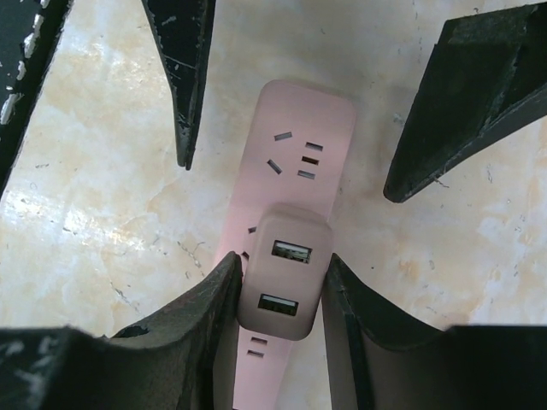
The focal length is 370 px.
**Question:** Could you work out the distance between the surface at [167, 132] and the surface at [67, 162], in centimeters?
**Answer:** 4.8

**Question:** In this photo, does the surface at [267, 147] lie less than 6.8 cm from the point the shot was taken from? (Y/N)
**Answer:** N.

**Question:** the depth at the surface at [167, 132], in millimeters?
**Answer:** 183

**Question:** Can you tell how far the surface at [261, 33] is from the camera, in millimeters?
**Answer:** 181

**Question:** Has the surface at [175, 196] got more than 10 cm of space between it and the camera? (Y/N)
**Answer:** Y.

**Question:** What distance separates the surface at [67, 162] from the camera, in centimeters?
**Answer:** 18.0

